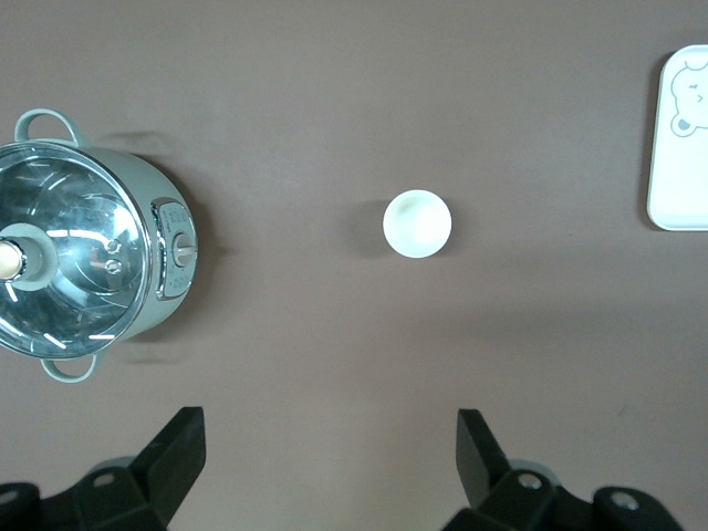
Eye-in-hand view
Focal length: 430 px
Operator: Drag the pot at (100, 235) horizontally toward the nearest side edge of the frame. Which of its sides is at the front, left or right?
Robot: Left.
Operator: Imagine arms parked at each side of the frame. Which arm, right or left, would need to stretch more to reach the pot at (100, 235)?
Robot: Right.
